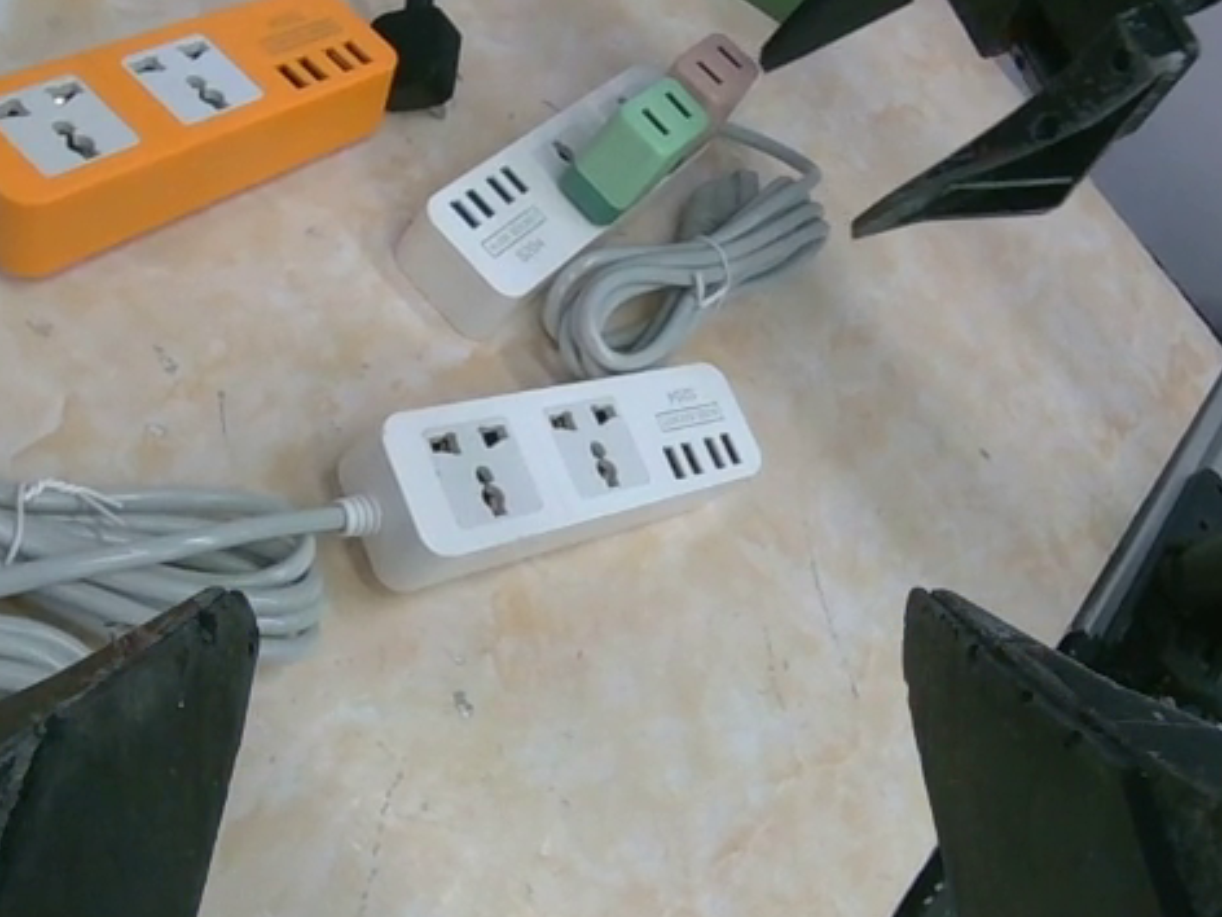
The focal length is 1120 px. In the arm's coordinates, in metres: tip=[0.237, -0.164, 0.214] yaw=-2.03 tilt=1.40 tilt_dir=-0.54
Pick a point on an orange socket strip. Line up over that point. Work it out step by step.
Orange socket strip: pixel (110, 138)
Spot straight below the gripper: (257, 868)
Error right in the picture ≈ -0.083 m
Error up in the picture ≈ 0.197 m
Picture right, in the arm's axes = (cos(yaw), sin(yaw)) = (cos(-2.03), sin(-2.03)) = (-0.443, -0.896)
Picture up, in the arm's axes = (-sin(yaw), cos(yaw)) = (0.896, -0.443)
Move = error right × picture right + error up × picture up = -0.083 × (-0.443, -0.896) + 0.197 × (0.896, -0.443) = (0.213, -0.013) m
Target = tip + move = (0.237, -0.164) + (0.213, -0.013) = (0.450, -0.177) m
Distance to move = √(0.213² + (-0.013)²) = 0.213 m
Lined up before moving (within 0.02 m)? 0.213 ≥ 0.02, so no
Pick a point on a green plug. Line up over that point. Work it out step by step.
Green plug: pixel (651, 135)
Spot straight below the gripper: (257, 868)
Error right in the picture ≈ 0.088 m
Error up in the picture ≈ 0.246 m
Picture right, in the arm's axes = (cos(yaw), sin(yaw)) = (cos(-2.03), sin(-2.03)) = (-0.443, -0.896)
Picture up, in the arm's axes = (-sin(yaw), cos(yaw)) = (0.896, -0.443)
Move = error right × picture right + error up × picture up = 0.088 × (-0.443, -0.896) + 0.246 × (0.896, -0.443) = (0.181, -0.188) m
Target = tip + move = (0.237, -0.164) + (0.181, -0.188) = (0.418, -0.352) m
Distance to move = √(0.181² + (-0.188)²) = 0.261 m
Lined up before moving (within 0.02 m)? 0.261 ≥ 0.02, so no
